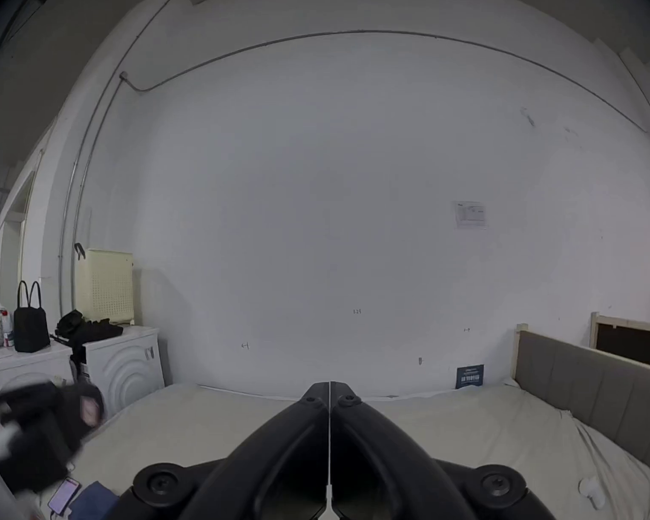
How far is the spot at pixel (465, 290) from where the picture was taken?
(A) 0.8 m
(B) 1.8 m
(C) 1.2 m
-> (C)
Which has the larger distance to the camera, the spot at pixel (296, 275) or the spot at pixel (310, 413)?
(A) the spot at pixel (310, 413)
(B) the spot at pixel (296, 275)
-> (B)
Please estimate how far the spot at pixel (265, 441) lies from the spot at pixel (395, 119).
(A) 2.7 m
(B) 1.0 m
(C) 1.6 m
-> (C)
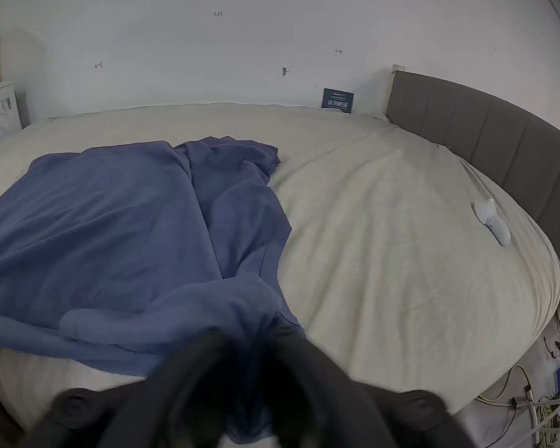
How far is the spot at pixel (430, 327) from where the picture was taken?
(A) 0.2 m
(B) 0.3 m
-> (A)
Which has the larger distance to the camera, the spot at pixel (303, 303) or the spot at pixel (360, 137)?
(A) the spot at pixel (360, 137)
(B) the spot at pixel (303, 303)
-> (A)
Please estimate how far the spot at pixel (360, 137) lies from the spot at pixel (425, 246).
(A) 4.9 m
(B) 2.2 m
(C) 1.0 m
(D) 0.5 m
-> (D)
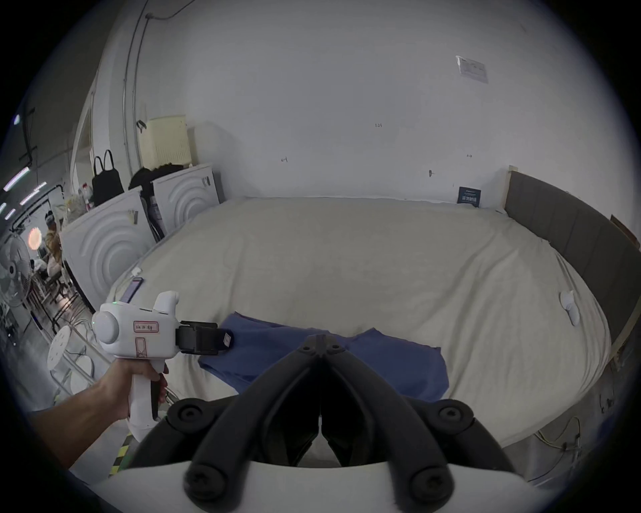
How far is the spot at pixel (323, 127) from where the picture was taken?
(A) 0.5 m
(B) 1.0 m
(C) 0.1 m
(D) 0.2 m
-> (B)
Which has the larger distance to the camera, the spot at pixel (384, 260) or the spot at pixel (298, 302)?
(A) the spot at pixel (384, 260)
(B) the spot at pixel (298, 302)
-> (A)
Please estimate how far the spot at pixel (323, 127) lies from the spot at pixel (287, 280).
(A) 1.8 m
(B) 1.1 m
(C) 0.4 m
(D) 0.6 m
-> (B)
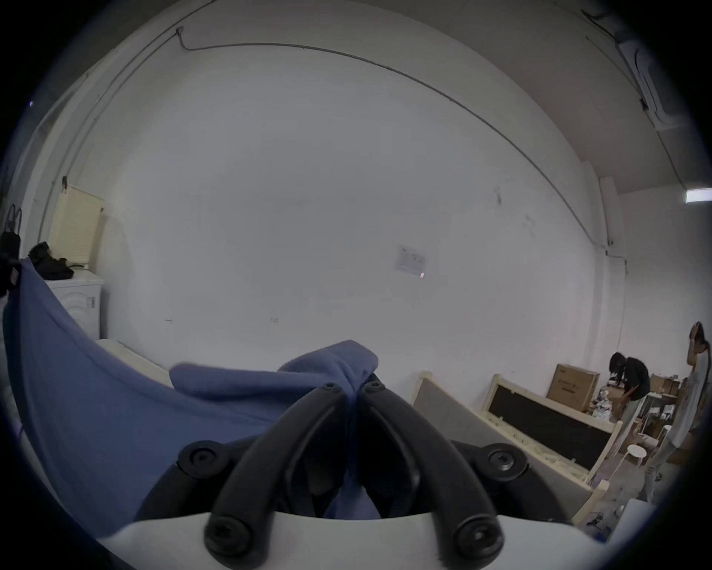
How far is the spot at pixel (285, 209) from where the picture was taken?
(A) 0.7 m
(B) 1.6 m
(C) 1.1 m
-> (C)
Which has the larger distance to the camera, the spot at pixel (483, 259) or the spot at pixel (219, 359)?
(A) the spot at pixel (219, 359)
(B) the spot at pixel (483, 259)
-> (B)
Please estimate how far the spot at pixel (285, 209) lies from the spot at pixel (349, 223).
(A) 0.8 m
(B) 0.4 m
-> (B)
